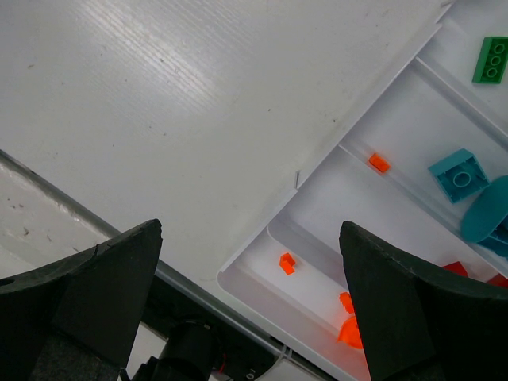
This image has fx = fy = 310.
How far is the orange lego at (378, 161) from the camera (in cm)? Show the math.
True size: about 1.9 cm
Endpoints: (372, 155), (387, 170)
Size in pixels = sqrt((387 - 372)^2 + (170 - 155)^2) = 21 px
Distance = focal length * true size / size in pixels = 310 * 1.9 / 21 = 28.0 cm
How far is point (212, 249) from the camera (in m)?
0.351
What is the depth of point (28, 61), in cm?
29.9
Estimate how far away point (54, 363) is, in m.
0.076
